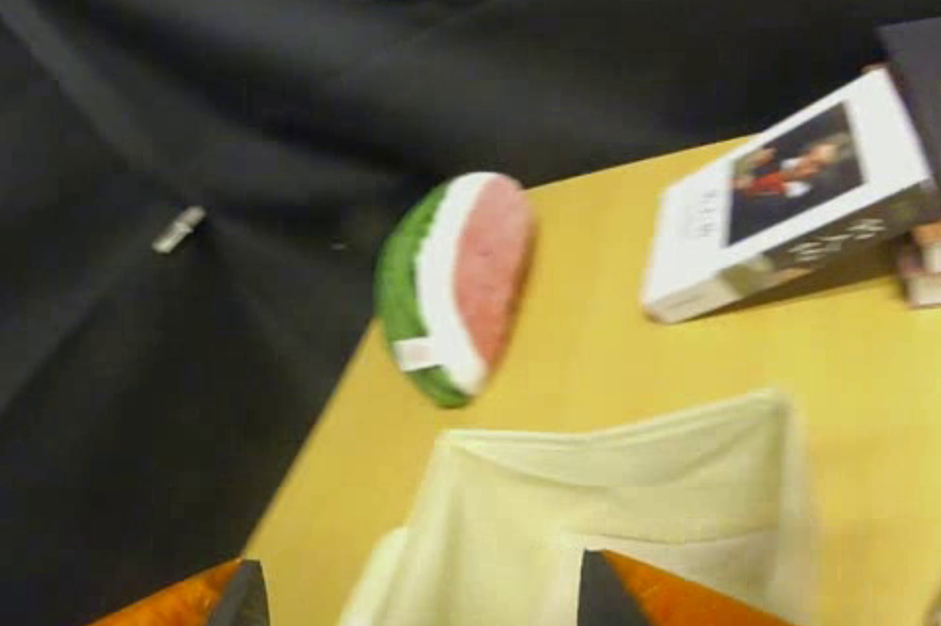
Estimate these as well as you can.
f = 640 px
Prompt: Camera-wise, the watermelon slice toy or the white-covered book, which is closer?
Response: the white-covered book

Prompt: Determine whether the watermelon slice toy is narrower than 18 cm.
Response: yes

